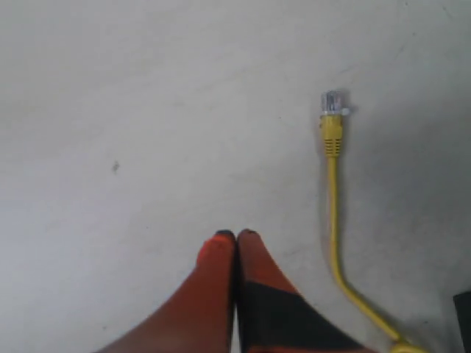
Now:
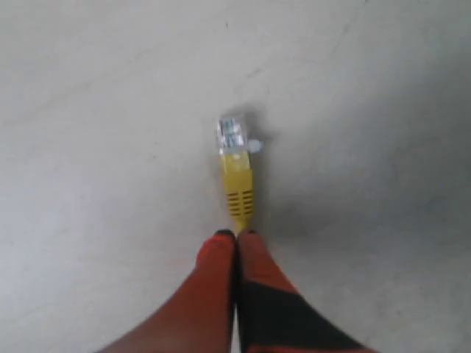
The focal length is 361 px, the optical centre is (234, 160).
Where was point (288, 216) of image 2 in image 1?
[362, 160]
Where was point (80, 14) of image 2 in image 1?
[247, 29]
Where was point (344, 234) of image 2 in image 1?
[396, 174]
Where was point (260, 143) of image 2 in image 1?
[349, 110]
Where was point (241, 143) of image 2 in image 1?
[337, 109]
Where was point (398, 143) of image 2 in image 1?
[431, 120]
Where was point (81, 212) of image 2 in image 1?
[237, 144]
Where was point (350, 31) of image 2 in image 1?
[403, 51]
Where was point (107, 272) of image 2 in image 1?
[248, 183]
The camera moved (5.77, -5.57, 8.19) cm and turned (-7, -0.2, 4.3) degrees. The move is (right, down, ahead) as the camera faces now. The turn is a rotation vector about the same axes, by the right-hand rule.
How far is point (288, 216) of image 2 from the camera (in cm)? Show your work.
Match in image 1: (362, 160)
Lens distortion: small
Corrected for the turn = (362, 160) rotated by (7, 0.2, -4.3) degrees = (363, 106)
Shift in y = 106 − 216 = -110 px
Pixels from centre = 106 − 160 = -54 px
Depth = (focal length × move down − pixels from centre × move ahead) ÷ shift = (361 × (-5.57) − (-54) × 8.19) ÷ (-110) = (-2010.77 − (-442.26)) ÷ (-110) = -1568.51 ÷ (-110) = 14.3 cm
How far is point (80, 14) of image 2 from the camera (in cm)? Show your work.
Match in image 1: (247, 29)
Lens distortion: small
Corrected for the turn = (247, 29) rotated by (7, 0.2, -4.3) degrees = (237, -24)
Shift in x = 237 − 80 = 157 px
Pixels from centre = 237 − 234 = 3 px
Depth = (focal length × move right − pixels from centre × move ahead) ÷ shift = (361 × 5.77 − 3 × 8.19) ÷ 157 = (2082.97 − 24.57) ÷ 157 = 2058.4 ÷ 157 = 13.1 cm
